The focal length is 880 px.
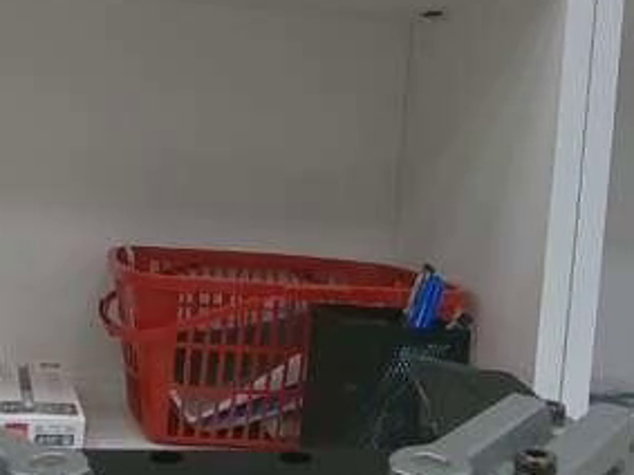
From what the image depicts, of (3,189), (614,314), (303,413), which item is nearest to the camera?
(303,413)

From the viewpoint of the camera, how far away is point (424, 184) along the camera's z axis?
74.2 centimetres

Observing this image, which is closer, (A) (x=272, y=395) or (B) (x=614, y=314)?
(A) (x=272, y=395)

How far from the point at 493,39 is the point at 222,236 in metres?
0.269

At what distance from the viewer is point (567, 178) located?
22.43 inches

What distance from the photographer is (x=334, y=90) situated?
0.764 m

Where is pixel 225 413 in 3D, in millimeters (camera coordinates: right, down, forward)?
(-62, 117, 591)

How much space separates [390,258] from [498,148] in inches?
7.48

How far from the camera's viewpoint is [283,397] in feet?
1.969

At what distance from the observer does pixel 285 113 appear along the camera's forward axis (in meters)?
0.752

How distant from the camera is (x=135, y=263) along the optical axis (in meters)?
0.711

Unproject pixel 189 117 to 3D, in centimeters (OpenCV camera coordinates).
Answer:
(-10.7, -10.1, 72.8)

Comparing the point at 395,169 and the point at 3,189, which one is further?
the point at 395,169

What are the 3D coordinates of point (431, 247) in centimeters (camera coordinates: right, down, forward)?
(8.8, 0.7, 72.3)

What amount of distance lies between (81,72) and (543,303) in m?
0.392

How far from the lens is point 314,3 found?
702 mm

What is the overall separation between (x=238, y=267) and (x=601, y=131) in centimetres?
30.8

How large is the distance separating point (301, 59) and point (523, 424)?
0.627m

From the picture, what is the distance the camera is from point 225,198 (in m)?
0.744

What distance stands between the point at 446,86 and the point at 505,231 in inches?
5.88

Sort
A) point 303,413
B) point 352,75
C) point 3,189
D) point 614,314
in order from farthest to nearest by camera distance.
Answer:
point 614,314 → point 352,75 → point 3,189 → point 303,413

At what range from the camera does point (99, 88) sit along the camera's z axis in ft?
2.304
